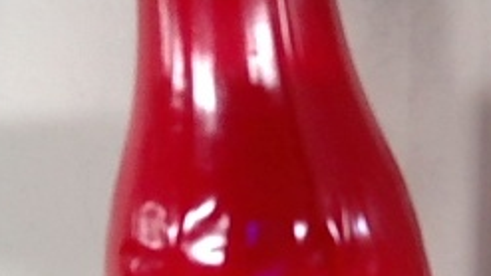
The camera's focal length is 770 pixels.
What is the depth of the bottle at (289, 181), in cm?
11.4
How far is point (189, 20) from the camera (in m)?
0.106
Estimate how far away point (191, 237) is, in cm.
10.8
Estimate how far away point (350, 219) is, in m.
0.110
